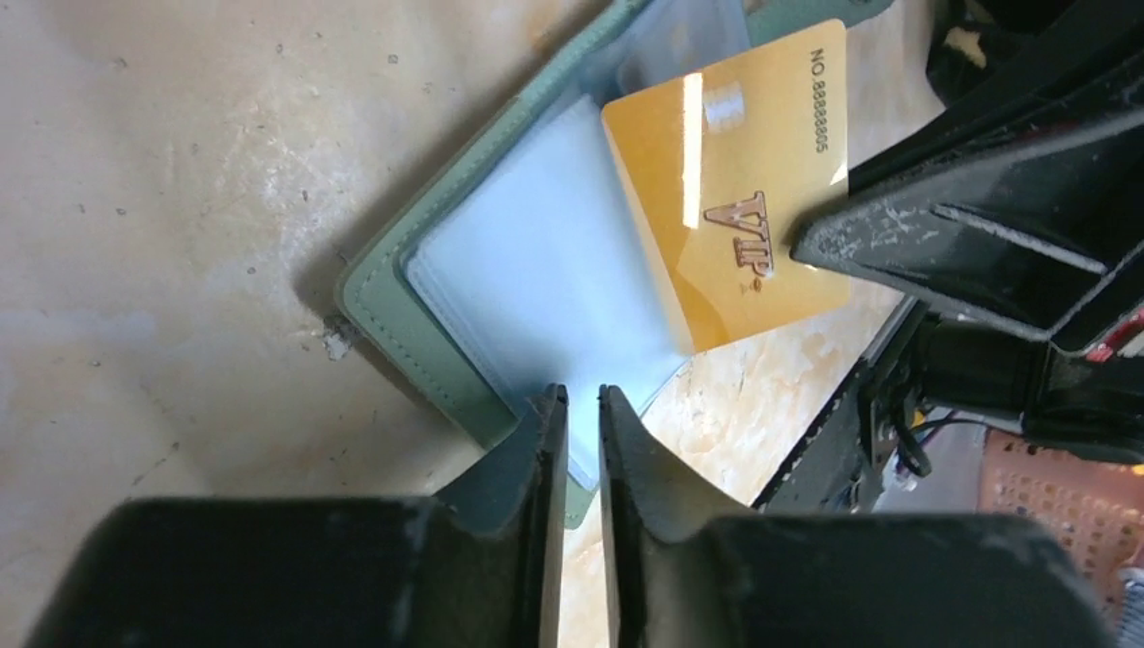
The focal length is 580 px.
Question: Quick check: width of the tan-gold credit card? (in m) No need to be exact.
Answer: 0.05 metres

